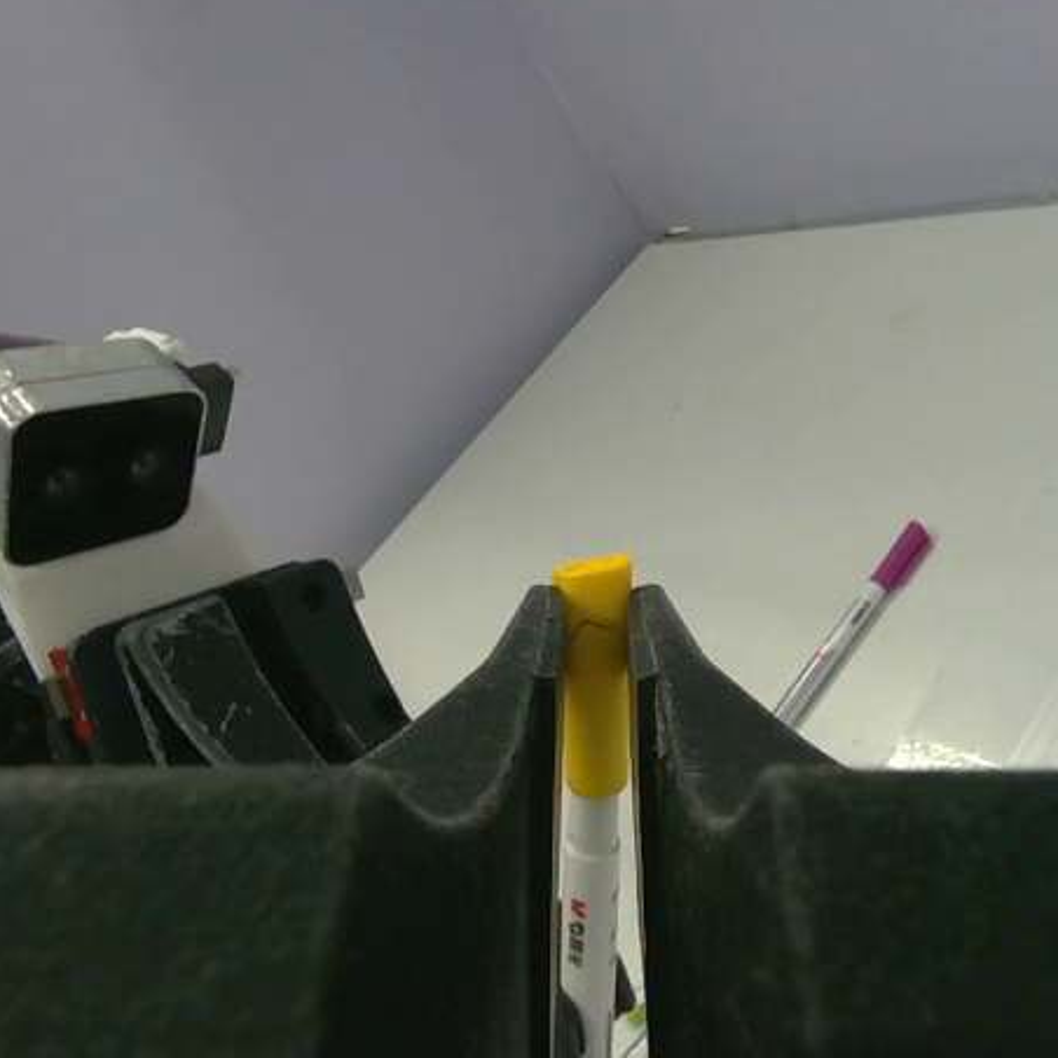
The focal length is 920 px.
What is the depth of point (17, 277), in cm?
65.7
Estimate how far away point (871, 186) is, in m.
0.74
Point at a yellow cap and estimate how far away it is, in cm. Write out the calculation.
Position in the image: (598, 584)
Edges: (592, 560), (592, 797)
Size in the image = 797 - 560 = 237 px
Physical size ≈ 4.0 cm
Distance = focal length · physical size / size in the image = 920 · 4.0 / 237 = 15.5 cm
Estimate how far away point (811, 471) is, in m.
0.56
